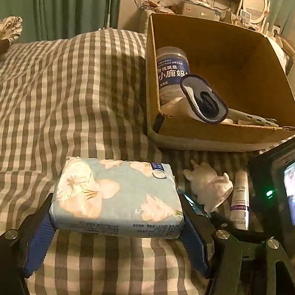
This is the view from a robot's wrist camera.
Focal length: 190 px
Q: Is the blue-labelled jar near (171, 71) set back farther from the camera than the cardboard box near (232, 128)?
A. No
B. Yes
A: B.
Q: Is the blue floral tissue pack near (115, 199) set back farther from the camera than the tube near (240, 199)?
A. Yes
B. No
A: B.
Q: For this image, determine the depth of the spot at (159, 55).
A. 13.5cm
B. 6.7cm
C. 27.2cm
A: C.
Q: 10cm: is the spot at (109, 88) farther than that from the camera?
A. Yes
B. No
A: A.
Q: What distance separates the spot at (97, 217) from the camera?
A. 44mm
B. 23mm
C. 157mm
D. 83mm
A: D.
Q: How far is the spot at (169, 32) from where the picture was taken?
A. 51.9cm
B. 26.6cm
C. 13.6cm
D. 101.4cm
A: B.
